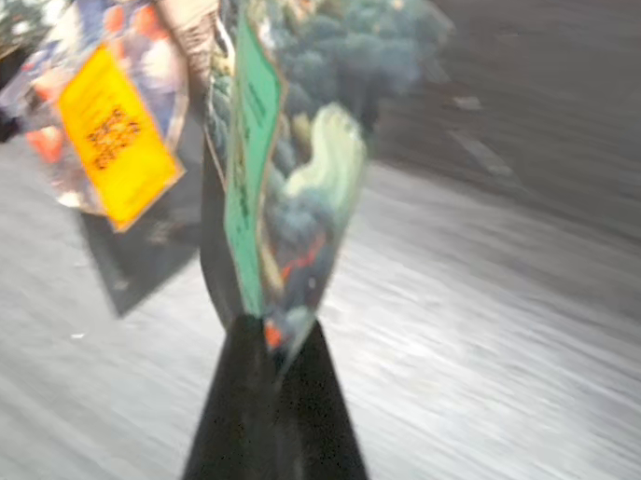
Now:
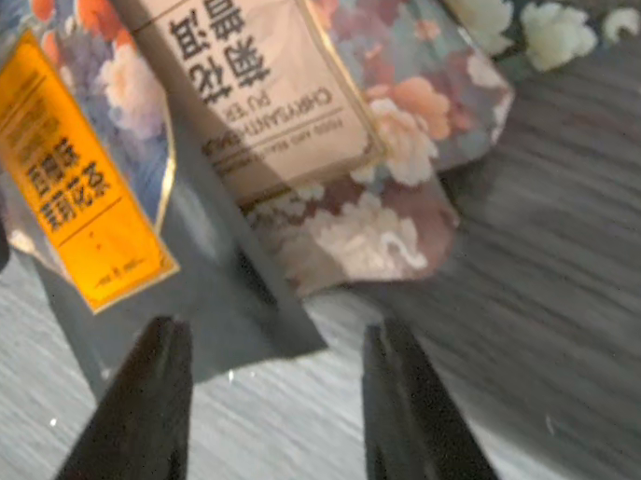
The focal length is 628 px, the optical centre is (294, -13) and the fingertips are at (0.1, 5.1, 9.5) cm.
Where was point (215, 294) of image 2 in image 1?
[200, 188]
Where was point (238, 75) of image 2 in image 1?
[220, 54]
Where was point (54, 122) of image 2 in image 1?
[112, 95]
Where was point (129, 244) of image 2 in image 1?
[151, 167]
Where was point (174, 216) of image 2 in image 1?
[182, 139]
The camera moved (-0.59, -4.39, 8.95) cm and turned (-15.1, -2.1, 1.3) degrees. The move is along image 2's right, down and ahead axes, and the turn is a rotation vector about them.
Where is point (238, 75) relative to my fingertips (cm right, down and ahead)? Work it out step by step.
In image 1: (220, 54)
Lens distortion: small
Corrected for the turn = (220, 54) rotated by (15.1, 2.1, -1.3) degrees = (243, -111)
Parallax in y = -111 - 75 = -186 px
Pixels from centre = -111 - (-13) = -98 px
Depth = (focal length · move down - pixels from centre · move ahead) / parallax = (628 · (-4.39) - (-98) · 8.95) / (-186) = (-2756.92 - (-877.1)) / (-186) = -1879.82 / (-186) = 10.1 cm
Right of the camera = (x - centre x) · depth / focal length = (238 - 294) · 10.1 / 628 = -0.9 cm
Down from the camera = (y - centre y) · depth / focal length = (75 - (-13)) · 10.1 / 628 = 1.4 cm
From the fingertips = (right, down, depth) - fingertips = (-0.9, 1.4, 10.1) - (0.1, 5.1, 9.5) = (-1.0, -3.7, 0.6) cm
Between the fingers? no
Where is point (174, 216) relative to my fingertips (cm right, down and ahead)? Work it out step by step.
In image 1: (182, 139)
Lens distortion: small
Corrected for the turn = (182, 139) rotated by (15.1, 2.1, -1.3) degrees = (210, -28)
Parallax in y = -28 - 216 = -244 px
Pixels from centre = -28 - (-13) = -15 px
Depth = (focal length · move down - pixels from centre · move ahead) / parallax = (628 · (-4.39) - (-15) · 8.95) / (-244) = (-2756.92 - (-134.25)) / (-244) = -2622.67 / (-244) = 10.7 cm
Right of the camera ≈ -2.1 cm
Down from the camera ≈ 3.7 cm
From the fingertips = (right, down, depth) - fingertips = (-2.1, 3.7, 10.7) - (0.1, 5.1, 9.5) = (-2.2, -1.4, 1.2) cm
Between the fingers? no
